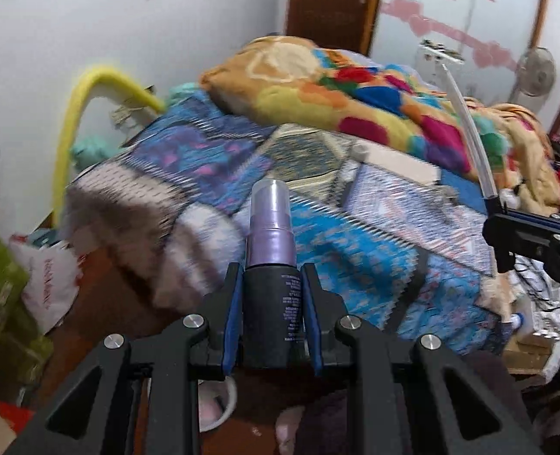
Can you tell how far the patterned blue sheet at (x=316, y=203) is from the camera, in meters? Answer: Its depth is about 0.446 m.
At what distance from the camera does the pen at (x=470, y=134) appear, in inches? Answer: Looks like 4.4 in.
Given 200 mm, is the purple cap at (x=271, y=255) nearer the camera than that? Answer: yes
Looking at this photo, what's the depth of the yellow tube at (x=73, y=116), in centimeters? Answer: I'd estimate 73.5 cm.
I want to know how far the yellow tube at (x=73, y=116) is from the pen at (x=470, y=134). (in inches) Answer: Straight line: 45.7 in.
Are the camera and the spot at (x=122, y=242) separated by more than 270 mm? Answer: yes
